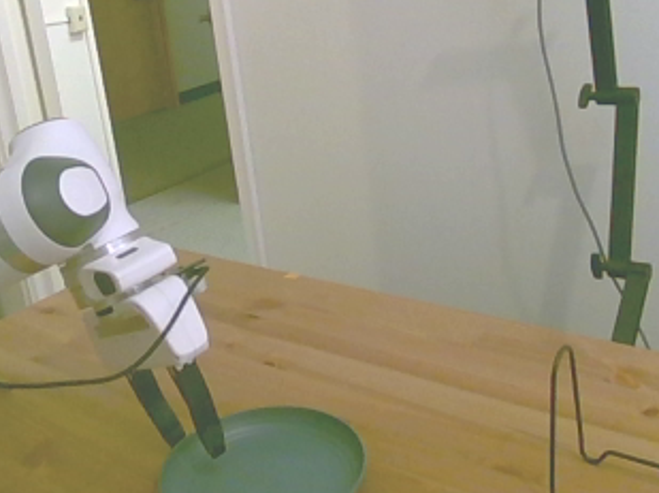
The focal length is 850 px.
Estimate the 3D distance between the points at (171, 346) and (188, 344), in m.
0.015
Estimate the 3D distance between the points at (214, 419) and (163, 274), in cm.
14.6
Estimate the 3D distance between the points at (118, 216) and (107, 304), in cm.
8.3
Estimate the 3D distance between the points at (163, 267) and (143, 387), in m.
0.167
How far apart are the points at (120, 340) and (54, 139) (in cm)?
21.0
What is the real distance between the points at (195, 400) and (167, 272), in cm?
12.1
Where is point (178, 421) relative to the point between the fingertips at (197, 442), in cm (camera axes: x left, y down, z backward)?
2.3, -0.9, -3.7
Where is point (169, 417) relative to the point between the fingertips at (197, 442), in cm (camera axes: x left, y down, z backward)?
3.2, -1.5, -3.4
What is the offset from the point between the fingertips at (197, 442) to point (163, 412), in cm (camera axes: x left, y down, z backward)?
3.8, -2.0, -3.1
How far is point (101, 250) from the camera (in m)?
0.785
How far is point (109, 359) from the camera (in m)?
0.874
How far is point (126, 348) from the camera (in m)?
0.826
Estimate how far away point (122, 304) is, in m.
0.766
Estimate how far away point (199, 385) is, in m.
0.784
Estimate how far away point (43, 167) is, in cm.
71.1
